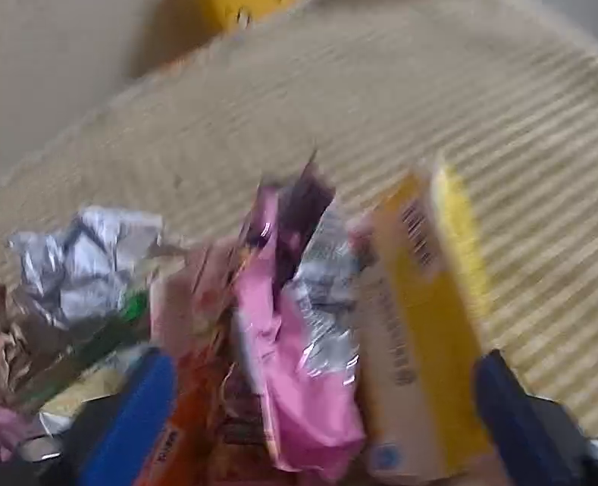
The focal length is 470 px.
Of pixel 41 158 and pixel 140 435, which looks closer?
pixel 140 435

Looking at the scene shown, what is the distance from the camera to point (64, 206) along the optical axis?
0.975ft

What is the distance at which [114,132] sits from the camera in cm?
32.5

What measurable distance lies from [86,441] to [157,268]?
0.162 metres

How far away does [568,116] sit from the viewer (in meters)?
0.233

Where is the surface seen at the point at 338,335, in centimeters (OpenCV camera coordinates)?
(1.3, 3.2, 15.9)

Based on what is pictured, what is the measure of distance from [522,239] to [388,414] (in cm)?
11.0

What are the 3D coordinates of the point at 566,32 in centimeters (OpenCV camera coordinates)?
(18.8, -15.0, 26.6)

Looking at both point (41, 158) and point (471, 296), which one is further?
point (41, 158)

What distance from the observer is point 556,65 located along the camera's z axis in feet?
0.833

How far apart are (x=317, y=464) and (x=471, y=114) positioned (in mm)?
207

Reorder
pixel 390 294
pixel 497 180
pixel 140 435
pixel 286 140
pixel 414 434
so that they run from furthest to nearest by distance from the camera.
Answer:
pixel 286 140 > pixel 497 180 > pixel 390 294 > pixel 414 434 > pixel 140 435

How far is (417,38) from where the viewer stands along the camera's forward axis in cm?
29.6

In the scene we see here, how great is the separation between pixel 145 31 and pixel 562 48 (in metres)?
0.558

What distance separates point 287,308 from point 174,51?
62.5cm

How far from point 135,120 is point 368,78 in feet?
0.563

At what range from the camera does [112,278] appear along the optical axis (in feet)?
0.671

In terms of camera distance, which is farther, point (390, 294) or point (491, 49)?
point (491, 49)

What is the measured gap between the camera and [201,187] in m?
0.270

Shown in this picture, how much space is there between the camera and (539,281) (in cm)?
19.1

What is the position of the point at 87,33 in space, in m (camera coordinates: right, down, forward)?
(-0.288, -0.279, 0.537)

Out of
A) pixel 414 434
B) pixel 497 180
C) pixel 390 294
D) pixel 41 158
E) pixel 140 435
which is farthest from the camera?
pixel 41 158

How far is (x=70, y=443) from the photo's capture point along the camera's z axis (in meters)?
0.075
